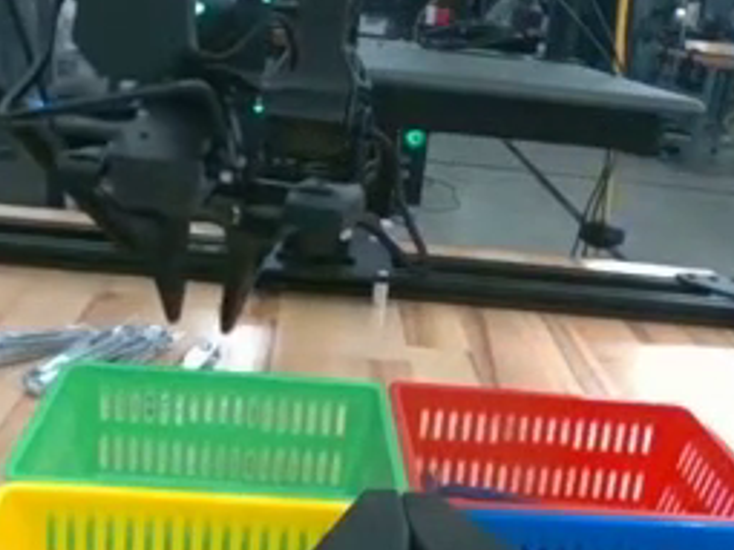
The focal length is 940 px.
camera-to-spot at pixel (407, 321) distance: 0.712 metres
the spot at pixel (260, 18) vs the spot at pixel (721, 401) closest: the spot at pixel (260, 18)
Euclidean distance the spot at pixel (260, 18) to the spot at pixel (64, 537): 0.304 metres
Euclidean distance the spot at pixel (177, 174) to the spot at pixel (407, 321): 0.285 metres
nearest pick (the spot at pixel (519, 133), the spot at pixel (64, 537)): the spot at pixel (64, 537)
